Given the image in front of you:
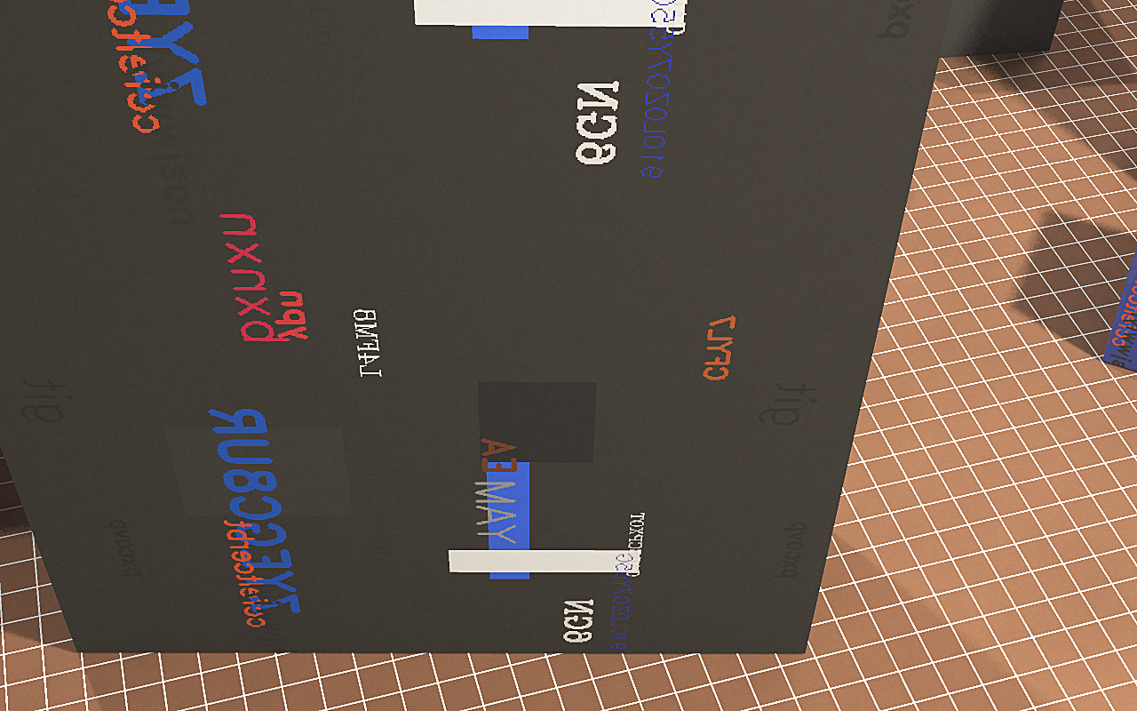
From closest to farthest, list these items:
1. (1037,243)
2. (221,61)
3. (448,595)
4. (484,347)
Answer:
(221,61)
(484,347)
(448,595)
(1037,243)

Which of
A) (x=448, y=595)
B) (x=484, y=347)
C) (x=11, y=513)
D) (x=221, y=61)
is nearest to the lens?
(x=221, y=61)

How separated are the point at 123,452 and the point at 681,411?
13.8cm

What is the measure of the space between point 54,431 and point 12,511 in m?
0.12

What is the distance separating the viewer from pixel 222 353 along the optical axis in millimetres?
373

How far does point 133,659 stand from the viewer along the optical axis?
18.24 inches

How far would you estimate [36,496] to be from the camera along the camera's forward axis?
0.41 metres

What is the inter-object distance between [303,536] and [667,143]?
0.16m

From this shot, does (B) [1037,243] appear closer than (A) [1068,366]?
No

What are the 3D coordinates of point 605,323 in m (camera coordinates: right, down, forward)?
(0.008, -0.007, 0.367)

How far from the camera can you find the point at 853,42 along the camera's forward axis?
31.1 cm

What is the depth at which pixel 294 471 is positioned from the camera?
405 mm

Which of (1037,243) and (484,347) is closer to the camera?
(484,347)

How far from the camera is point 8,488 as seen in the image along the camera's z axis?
1.657ft

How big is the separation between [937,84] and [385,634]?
1.112 feet

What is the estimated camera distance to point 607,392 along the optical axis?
384 mm

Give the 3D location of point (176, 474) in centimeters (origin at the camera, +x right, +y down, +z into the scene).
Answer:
(-9.9, 3.0, 40.5)

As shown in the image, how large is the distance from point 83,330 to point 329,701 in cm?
14.2

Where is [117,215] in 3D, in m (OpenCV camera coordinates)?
(-0.096, -0.030, 0.342)

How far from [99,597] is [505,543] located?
0.12 m

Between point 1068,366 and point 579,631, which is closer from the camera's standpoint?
point 579,631

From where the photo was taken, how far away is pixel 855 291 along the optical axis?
36.0 centimetres

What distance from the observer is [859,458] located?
1.704 feet
